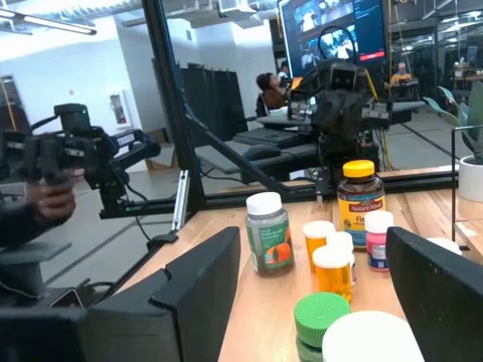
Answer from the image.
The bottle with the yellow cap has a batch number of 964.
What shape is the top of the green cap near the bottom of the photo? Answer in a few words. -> Round, like a disc
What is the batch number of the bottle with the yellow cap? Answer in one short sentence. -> Its batch number is 964.
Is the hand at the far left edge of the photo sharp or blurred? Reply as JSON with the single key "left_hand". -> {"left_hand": "blurred"}
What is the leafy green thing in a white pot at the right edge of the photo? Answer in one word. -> Plant
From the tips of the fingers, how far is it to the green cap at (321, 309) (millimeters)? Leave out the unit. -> 168
